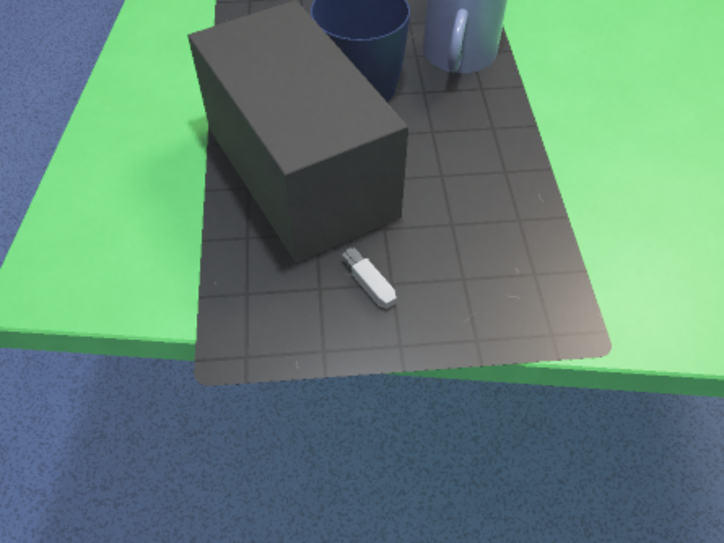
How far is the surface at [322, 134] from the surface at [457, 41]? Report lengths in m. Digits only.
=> 0.200
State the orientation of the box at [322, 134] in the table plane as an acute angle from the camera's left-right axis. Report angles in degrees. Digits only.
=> 61
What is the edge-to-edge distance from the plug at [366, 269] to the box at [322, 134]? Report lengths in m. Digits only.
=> 0.014
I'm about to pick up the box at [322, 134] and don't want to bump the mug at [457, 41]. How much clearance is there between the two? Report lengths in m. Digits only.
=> 0.114
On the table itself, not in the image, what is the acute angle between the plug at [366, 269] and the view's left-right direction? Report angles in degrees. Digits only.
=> 55
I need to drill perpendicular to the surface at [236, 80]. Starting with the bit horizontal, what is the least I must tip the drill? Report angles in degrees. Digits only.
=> 90
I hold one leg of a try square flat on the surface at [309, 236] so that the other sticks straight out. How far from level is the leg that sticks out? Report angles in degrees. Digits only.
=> 0
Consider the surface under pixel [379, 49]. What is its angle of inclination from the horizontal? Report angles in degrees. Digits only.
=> 88
